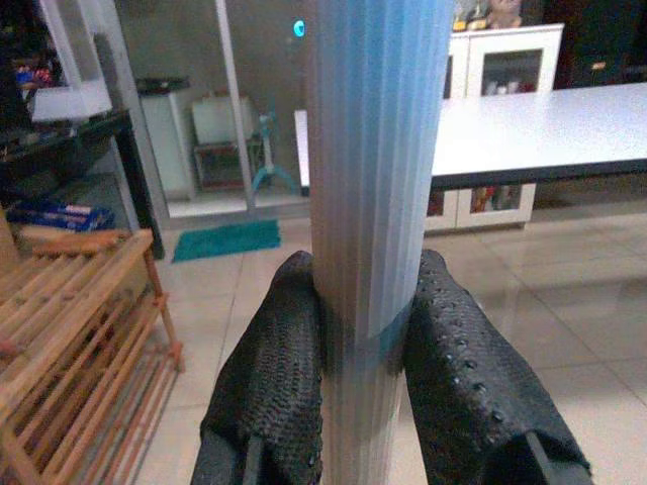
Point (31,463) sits 64.7 cm from the camera.
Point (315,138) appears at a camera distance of 6.4 cm.
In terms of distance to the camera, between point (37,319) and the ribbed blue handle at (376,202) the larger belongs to point (37,319).
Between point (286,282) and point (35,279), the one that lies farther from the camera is point (35,279).
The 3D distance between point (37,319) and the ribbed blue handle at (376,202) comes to 91.8 cm.
